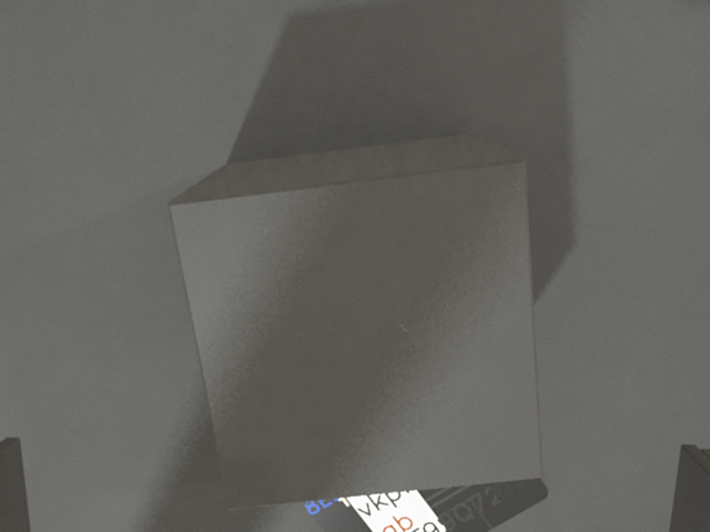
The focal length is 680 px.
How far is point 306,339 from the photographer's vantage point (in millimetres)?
177

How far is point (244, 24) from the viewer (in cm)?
23.0

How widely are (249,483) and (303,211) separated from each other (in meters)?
0.079

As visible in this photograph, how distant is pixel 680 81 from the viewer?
0.766ft

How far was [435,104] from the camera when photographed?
23.6cm

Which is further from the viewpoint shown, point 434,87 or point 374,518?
point 374,518

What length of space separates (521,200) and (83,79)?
158 millimetres

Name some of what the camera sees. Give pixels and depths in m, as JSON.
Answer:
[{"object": "card", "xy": [430, 509], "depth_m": 0.279}]

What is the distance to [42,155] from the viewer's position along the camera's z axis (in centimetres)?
24.2

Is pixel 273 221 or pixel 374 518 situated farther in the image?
pixel 374 518

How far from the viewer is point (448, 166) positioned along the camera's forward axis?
167 millimetres

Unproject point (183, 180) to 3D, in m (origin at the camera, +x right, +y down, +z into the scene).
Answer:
(-0.061, -0.031, 0.244)

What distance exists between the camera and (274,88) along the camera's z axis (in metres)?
0.235

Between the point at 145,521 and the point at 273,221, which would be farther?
the point at 145,521

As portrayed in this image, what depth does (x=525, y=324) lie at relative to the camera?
0.577 ft

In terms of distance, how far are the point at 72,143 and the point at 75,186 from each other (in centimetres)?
1.5

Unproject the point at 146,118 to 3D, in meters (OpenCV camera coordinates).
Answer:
(-0.073, -0.052, 0.238)

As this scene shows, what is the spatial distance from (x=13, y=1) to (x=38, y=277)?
0.318 ft
